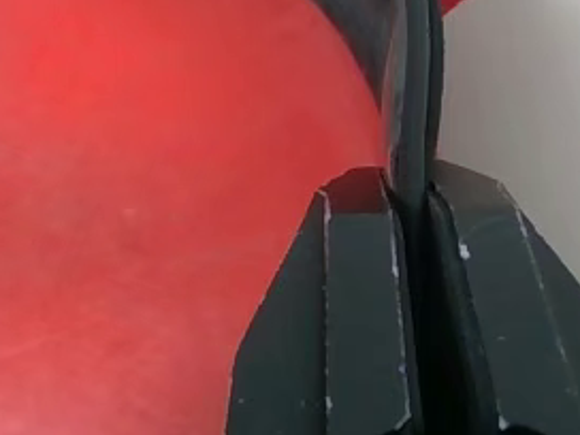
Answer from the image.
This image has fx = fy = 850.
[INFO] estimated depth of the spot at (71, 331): 0.13 m.
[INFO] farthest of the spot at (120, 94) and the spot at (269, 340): The spot at (120, 94).
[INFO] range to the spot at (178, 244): 0.13 m.
